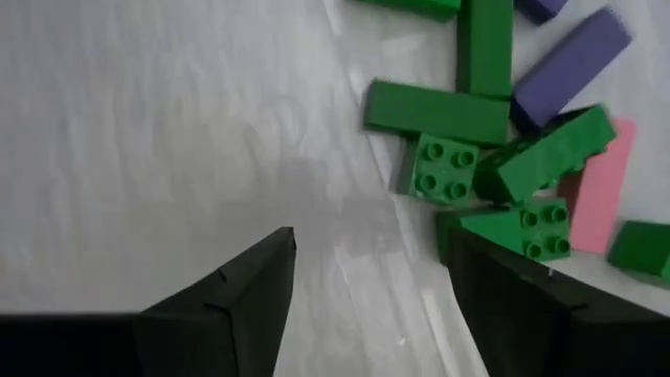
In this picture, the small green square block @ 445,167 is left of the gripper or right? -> right
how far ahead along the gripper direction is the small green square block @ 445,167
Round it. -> 0.07 m
